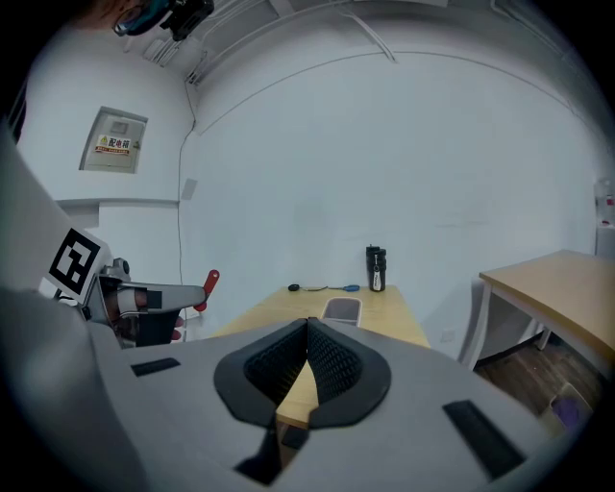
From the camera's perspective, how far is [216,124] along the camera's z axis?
2.862 feet

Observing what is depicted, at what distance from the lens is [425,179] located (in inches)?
20.08

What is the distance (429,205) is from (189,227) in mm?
1645

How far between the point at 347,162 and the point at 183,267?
142.4 cm

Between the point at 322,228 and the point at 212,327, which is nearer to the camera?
the point at 322,228

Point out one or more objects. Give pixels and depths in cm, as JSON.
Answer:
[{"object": "box", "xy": [343, 309], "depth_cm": 36.4}]

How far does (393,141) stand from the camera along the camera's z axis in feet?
1.744

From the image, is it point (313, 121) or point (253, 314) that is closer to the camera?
point (253, 314)

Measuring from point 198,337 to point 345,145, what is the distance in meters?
1.813

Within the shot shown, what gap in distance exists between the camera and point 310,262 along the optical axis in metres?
0.730

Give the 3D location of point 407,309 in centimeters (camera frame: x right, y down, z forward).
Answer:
(31.6, 20.5, 39.1)

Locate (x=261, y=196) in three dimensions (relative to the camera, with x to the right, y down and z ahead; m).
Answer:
(-0.269, -0.282, 0.782)

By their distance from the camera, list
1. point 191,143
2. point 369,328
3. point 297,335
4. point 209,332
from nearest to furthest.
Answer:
point 297,335 → point 369,328 → point 191,143 → point 209,332

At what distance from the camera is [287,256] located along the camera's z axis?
76.7 centimetres

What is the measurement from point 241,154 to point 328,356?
1.086m

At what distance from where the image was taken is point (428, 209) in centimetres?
52.3

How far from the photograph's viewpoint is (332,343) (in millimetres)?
70

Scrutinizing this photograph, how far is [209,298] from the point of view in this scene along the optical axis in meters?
1.055
